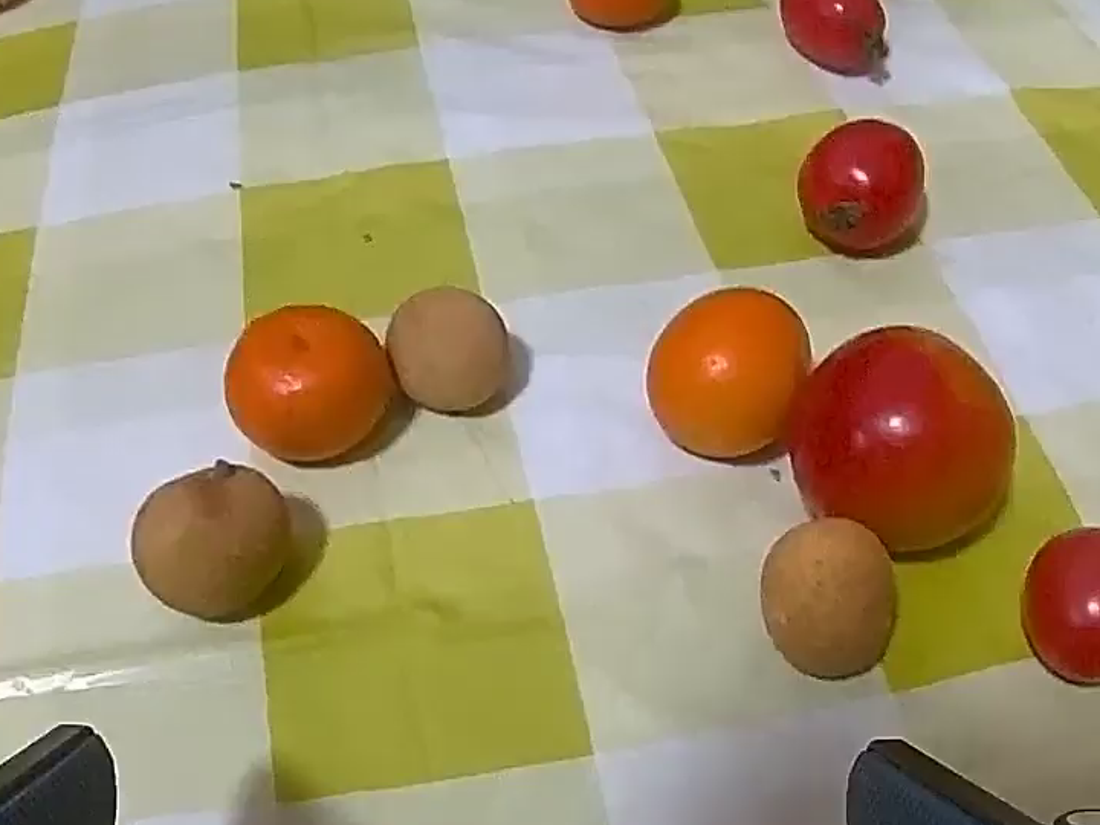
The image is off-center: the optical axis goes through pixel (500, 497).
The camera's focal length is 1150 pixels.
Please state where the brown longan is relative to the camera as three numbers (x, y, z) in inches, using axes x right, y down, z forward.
(-1.9, 0.4, 7.8)

